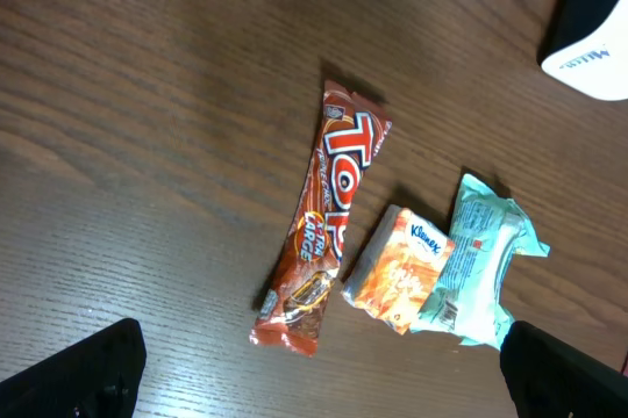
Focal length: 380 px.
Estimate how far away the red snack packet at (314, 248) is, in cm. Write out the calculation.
Physical size: about 17.0 cm
Opposite edges: (285, 346), (360, 96)
Apparent size = sqrt((360 - 285)^2 + (346 - 96)^2) = 261 px
Distance from the camera = focal length * physical size / apparent size = 380 * 17.0 / 261 = 24.8 cm
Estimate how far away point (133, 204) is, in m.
0.23
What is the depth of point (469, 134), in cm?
28.6
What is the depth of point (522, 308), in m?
0.33
